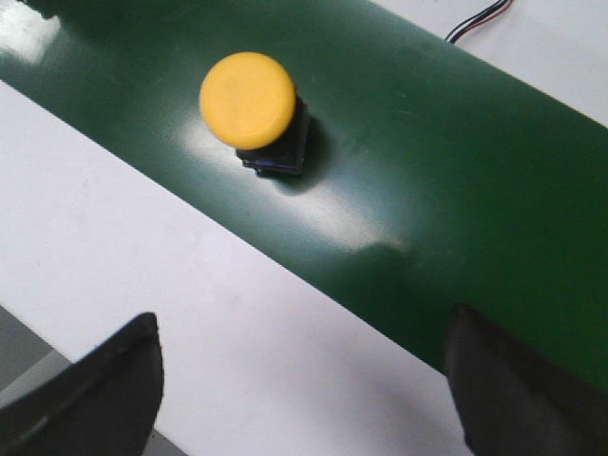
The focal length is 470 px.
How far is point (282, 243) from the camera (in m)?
0.25
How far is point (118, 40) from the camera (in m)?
0.27
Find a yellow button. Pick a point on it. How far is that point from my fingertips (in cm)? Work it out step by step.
Where the fingertips would meet: pixel (313, 345), depth ≈ 11.7 cm
Yellow button: pixel (248, 92), depth ≈ 18.2 cm
Forward = object depth - fingertip depth = 18.2 - 11.7 = 6.5 cm
Right of the fingertips ≈ -2.4 cm
Down from the fingertips ≈ -8.0 cm
Distance = sqrt(forward^2 + right^2 + down^2) = sqrt(6.5^2 + (-2.4)^2 + (-8.0)^2) = 10.6 cm
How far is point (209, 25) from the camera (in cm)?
26.7
